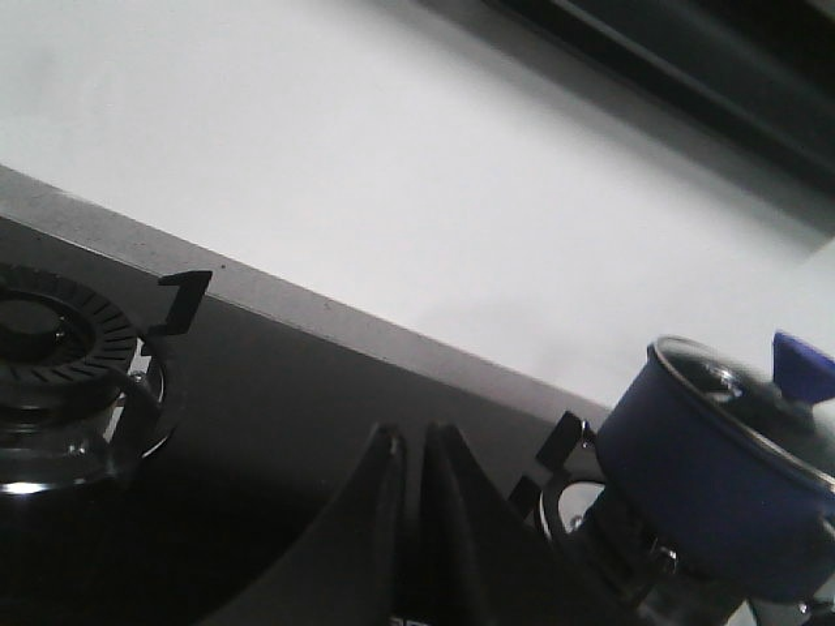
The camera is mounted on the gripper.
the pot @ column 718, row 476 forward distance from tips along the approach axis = 19.3 centimetres
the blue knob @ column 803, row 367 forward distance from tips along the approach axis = 23.9 centimetres
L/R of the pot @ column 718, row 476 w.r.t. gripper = right
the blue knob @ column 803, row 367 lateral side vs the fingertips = right
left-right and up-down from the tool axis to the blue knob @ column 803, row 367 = 22.9 centimetres to the right, then 10.5 centimetres down
